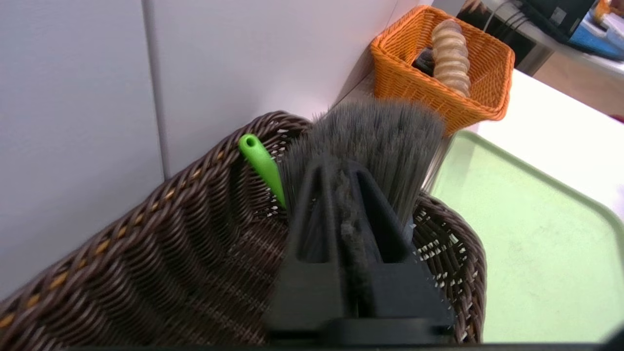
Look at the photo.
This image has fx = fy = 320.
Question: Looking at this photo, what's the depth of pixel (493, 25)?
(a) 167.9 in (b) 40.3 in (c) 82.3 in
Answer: (b) 40.3 in

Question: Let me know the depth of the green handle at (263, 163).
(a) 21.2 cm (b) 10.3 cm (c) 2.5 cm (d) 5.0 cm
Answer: (a) 21.2 cm

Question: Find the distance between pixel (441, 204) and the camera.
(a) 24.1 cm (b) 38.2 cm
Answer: (a) 24.1 cm

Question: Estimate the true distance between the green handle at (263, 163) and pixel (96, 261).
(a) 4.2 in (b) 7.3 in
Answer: (a) 4.2 in

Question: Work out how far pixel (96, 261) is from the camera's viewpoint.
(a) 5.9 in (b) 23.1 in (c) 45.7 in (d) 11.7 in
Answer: (a) 5.9 in

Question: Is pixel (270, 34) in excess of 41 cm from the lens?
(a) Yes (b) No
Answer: (b) No

